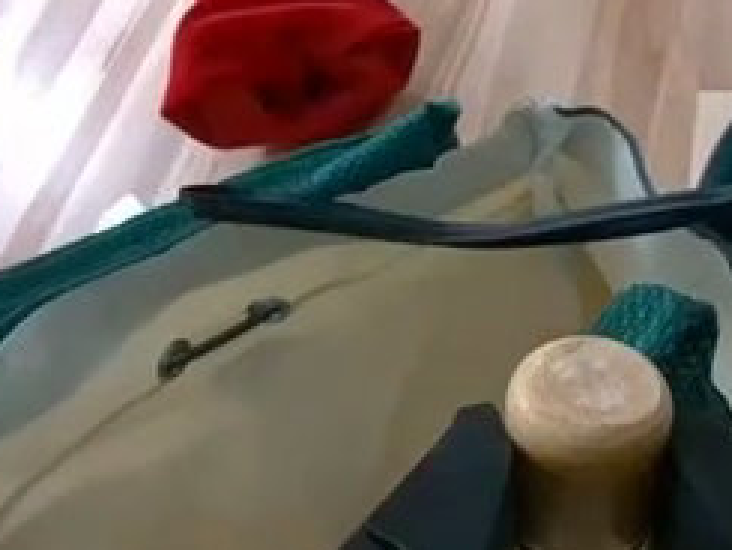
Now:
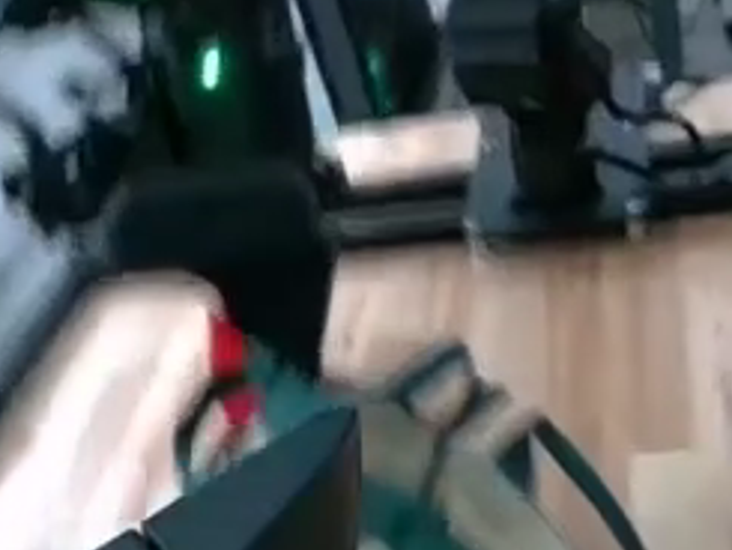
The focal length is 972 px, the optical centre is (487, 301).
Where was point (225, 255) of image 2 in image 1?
moved
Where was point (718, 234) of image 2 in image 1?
out of view
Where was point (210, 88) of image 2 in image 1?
out of view
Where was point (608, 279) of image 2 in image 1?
out of view
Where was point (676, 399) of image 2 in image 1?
out of view
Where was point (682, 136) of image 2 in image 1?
out of view
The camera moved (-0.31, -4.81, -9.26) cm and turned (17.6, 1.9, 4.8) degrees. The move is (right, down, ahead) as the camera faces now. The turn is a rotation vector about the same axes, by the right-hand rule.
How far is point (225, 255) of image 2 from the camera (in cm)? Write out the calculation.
In image 1: it moved, so can't triangulate
Depth by eye: about 29.8 cm
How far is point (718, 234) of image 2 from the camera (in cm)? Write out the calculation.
In image 1: out of view, so can't triangulate
Depth by eye: about 64.1 cm
